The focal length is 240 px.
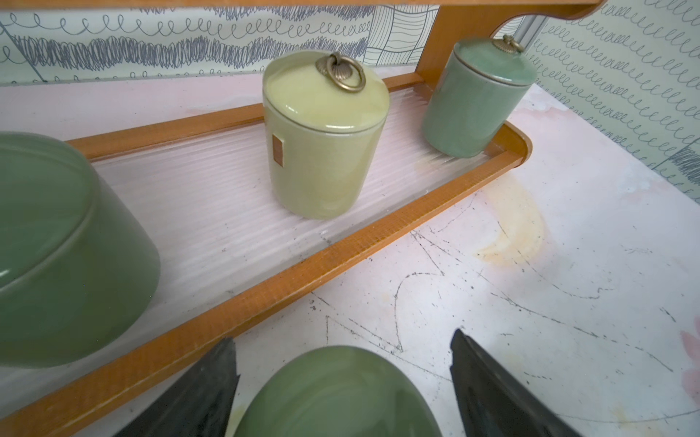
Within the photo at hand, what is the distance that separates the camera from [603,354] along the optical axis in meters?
0.20

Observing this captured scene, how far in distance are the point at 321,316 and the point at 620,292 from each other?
0.29m

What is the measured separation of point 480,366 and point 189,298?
16.7 cm

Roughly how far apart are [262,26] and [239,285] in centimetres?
31.6

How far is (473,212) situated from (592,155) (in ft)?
0.91

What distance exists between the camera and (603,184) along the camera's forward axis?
331 mm

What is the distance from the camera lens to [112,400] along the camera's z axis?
4.44 inches

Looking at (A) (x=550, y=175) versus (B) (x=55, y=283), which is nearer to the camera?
(B) (x=55, y=283)

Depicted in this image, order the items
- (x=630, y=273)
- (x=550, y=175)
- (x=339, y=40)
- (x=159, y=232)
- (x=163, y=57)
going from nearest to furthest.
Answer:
(x=159, y=232) → (x=630, y=273) → (x=163, y=57) → (x=550, y=175) → (x=339, y=40)

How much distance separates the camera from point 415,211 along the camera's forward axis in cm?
21.5

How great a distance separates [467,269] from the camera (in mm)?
218

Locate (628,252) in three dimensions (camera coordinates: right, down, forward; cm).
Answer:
(30.8, 4.1, 26.6)

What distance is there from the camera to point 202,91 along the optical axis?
0.29 metres

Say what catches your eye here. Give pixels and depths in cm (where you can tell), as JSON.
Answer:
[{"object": "table", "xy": [568, 245], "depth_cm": 25.6}, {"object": "olive canister", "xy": [337, 394]}, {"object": "shelf", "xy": [303, 271], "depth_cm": 16.5}]

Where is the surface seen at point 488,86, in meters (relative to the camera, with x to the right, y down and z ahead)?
(0.126, -0.104, 0.214)

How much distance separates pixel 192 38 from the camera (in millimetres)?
298

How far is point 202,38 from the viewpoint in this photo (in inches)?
11.91

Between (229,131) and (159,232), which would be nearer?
(159,232)
